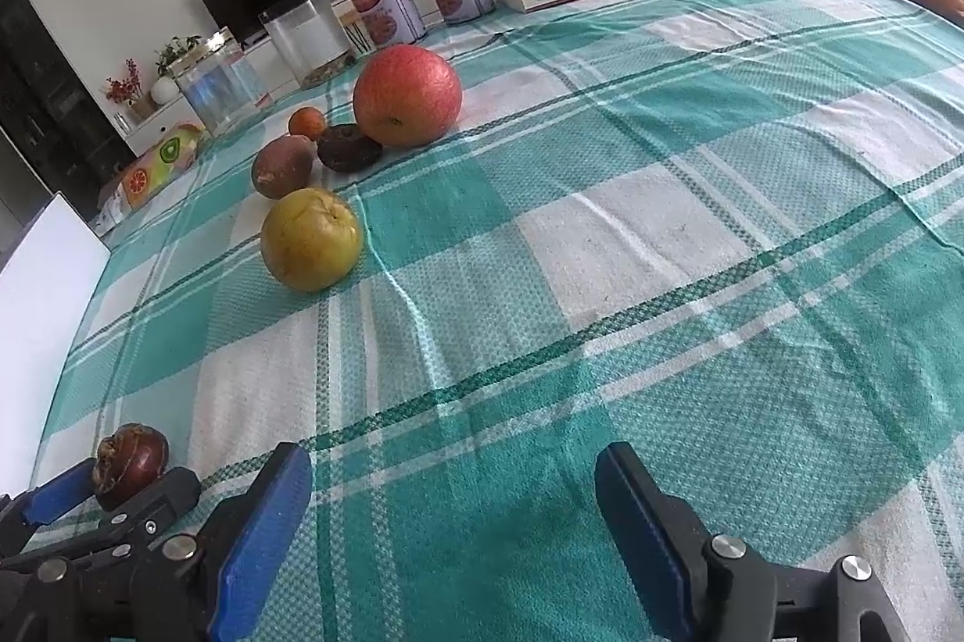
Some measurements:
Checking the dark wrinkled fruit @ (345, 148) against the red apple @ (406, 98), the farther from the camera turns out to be the dark wrinkled fruit.
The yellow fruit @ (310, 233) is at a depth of 7.9 in.
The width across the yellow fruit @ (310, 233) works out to 1.9 in.
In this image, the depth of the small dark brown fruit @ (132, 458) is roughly 6.9 in.
